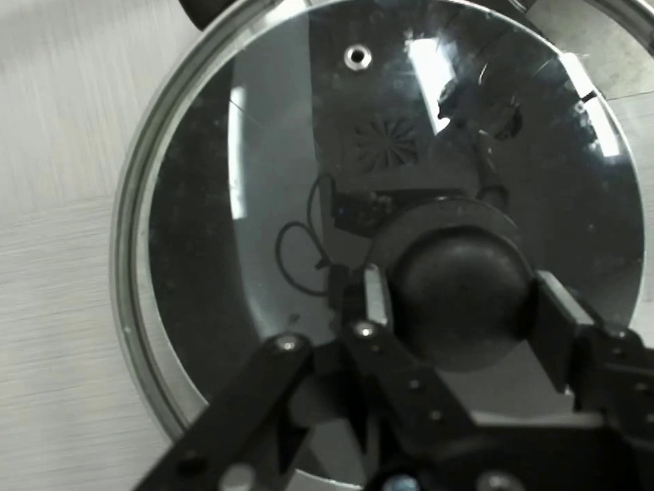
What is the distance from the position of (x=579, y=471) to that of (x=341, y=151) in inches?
6.20

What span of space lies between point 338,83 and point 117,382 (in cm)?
30.1

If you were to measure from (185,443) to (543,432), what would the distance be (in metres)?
0.066

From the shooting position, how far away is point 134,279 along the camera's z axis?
229 millimetres

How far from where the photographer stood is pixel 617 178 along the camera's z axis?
0.210 meters

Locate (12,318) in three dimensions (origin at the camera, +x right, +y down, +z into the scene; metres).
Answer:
(-0.238, 0.055, 0.403)

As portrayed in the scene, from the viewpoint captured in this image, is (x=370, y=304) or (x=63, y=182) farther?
(x=63, y=182)

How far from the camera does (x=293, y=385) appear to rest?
4.18 inches

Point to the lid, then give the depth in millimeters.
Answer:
(402, 155), 213 millimeters

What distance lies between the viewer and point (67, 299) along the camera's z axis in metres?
0.396

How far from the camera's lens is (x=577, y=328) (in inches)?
5.00

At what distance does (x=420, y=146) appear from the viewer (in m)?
0.212

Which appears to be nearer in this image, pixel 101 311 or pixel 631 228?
pixel 631 228

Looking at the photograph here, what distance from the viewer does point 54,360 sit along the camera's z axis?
0.402 meters

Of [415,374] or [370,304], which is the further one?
[370,304]

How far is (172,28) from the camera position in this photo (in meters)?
0.365

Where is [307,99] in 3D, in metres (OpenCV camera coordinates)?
(-0.008, -0.061, 0.213)

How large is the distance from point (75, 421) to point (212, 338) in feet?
0.805
